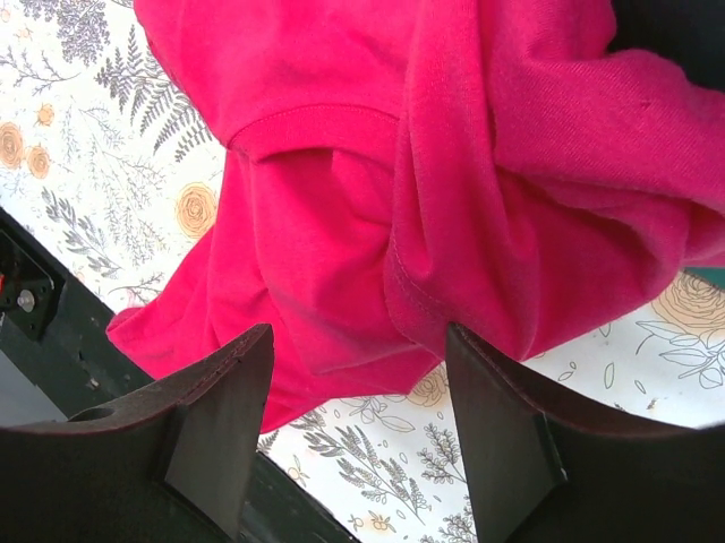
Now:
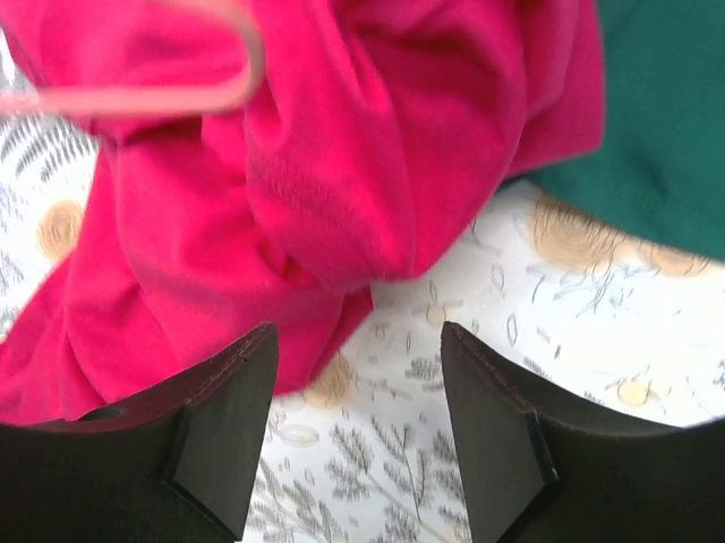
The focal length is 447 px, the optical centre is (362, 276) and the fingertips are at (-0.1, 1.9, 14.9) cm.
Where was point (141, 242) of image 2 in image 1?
[277, 272]
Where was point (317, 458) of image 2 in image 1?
[412, 445]
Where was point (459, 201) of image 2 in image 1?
[584, 319]
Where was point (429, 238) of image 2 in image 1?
[548, 335]
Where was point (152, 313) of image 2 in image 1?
[279, 314]
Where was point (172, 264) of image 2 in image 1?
[305, 298]
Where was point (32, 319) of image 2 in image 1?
[177, 291]
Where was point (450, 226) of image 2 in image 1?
[570, 331]
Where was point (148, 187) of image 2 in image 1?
[283, 218]
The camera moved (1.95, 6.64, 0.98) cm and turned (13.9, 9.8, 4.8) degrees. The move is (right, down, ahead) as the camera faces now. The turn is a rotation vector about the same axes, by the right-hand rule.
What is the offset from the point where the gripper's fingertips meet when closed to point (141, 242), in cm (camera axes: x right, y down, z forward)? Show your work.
Same point in image 1: (277, 272)
Lens distortion: small
Without the rotation = (277, 272) rotated by (-13.9, -9.8, -4.8) degrees = (195, 396)
Parallax in y = 396 - 242 = 154 px
Pixels from centre = 396 - 276 = 120 px
Depth = (focal length * move down - pixels from centre * move ahead) / parallax = (447 * 6.64 - 120 * 0.98) / 154 = (2968.08 - 117.6) / 154 = 2850.48 / 154 = 18.5 cm
Right of the camera: about -9.3 cm
Down from the camera: about -1.4 cm
Offset = (right, down, depth) - fingertips = (-9.3, -1.4, 18.5) - (-0.1, 1.9, 14.9) = (-9.2, -3.3, 3.6) cm
Is that point where the fingertips would close? no
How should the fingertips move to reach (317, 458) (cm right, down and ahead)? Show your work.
Same point in image 1: (412, 445)
Lens distortion: small
Without the rotation = (412, 445) rotated by (-13.9, -9.8, -4.8) degrees = (357, 580)
Parallax in y = 580 - 458 = 122 px
Pixels from centre = 580 - 276 = 304 px
Depth = (focal length * move down - pixels from centre * move ahead) / parallax = (447 * 6.64 - 304 * 0.98) / 122 = (2968.08 - 297.92) / 122 = 2670.16 / 122 = 21.9 cm
Right of the camera = (x - centre x) * depth / focal length = (317 - 362) * 21.9 / 447 = -2.2 cm
Down from the camera = (y - centre y) * depth / focal length = (458 - 276) * 21.9 / 447 = 8.9 cm
Offset = (right, down, depth) - fingertips = (-2.2, 8.9, 21.9) - (-0.1, 1.9, 14.9) = (-2.1, 7.0, 7.0) cm
Is that point where the fingertips would close? no
